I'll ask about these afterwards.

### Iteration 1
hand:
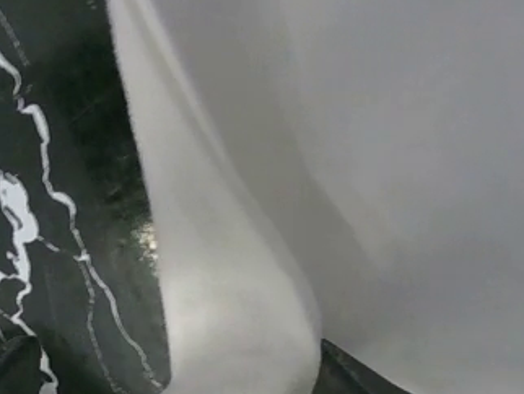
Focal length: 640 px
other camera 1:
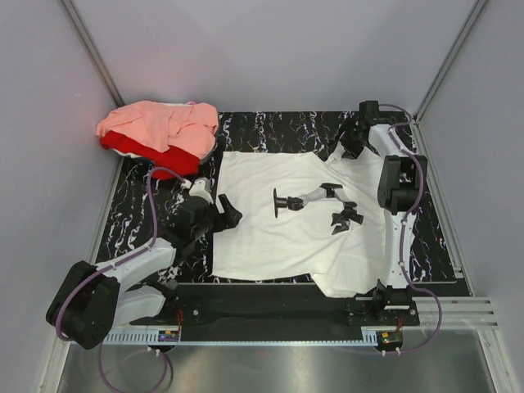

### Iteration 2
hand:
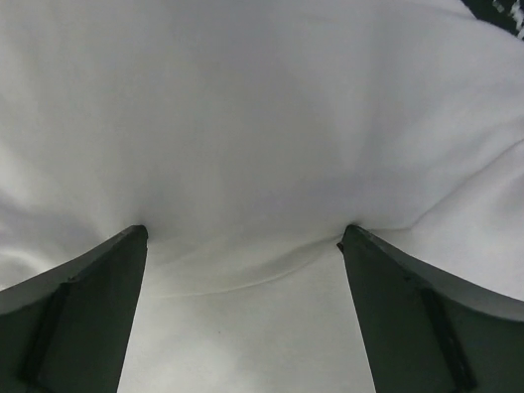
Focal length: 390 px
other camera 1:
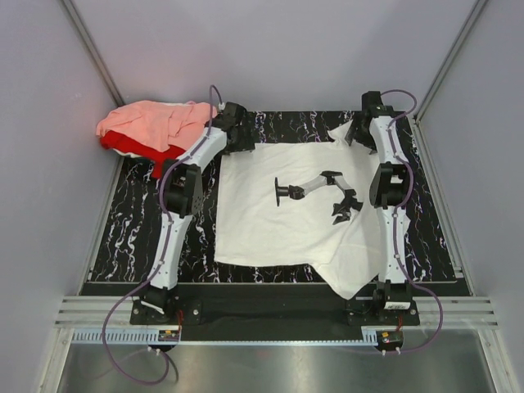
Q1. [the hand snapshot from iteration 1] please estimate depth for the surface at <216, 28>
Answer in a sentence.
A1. It's roughly 13.3 cm from the lens.

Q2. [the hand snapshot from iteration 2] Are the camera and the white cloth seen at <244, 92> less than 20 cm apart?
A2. Yep

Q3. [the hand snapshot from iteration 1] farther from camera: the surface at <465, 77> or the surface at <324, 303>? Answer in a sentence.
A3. I think the surface at <324, 303>.

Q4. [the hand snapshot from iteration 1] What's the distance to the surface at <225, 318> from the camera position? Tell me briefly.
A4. About 14.6 cm.

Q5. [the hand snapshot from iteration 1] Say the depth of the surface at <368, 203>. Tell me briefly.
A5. Maybe 13.5 cm.

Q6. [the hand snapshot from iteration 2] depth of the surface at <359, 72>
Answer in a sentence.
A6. The surface at <359, 72> sits about 13.2 cm away.

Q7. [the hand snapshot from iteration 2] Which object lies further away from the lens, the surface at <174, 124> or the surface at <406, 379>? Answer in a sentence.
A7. I think the surface at <174, 124>.

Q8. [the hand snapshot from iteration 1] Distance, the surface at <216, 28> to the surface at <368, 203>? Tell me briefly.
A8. roughly 4.7 cm

